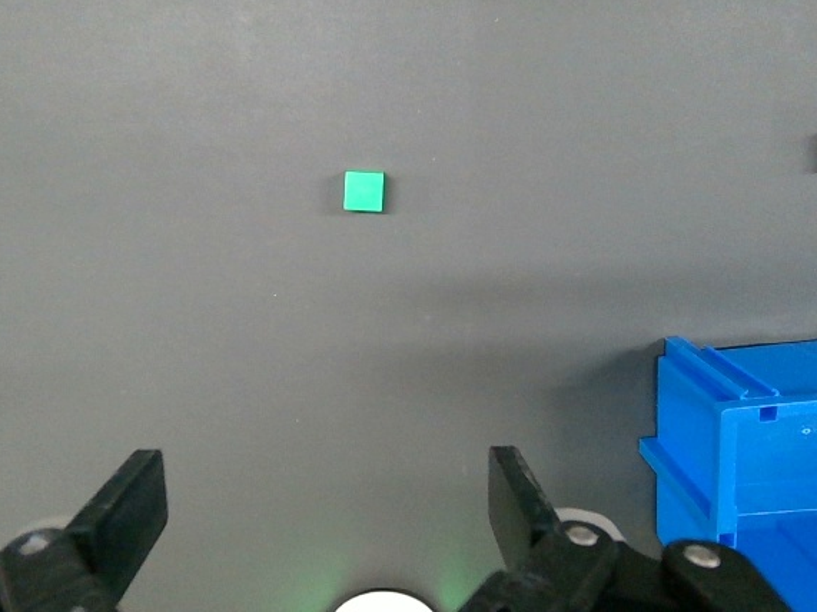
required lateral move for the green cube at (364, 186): right
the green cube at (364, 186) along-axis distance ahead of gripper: 37.8 cm
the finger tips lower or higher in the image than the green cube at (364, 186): lower
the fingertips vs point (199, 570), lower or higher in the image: higher
